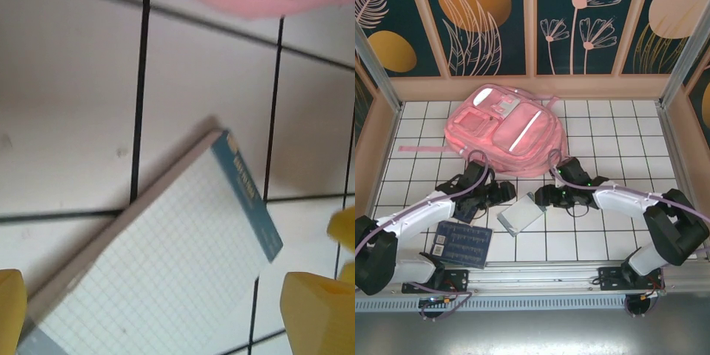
The distance from the fingertips to the notepad at pixel 167,266 is 8.6 centimetres.
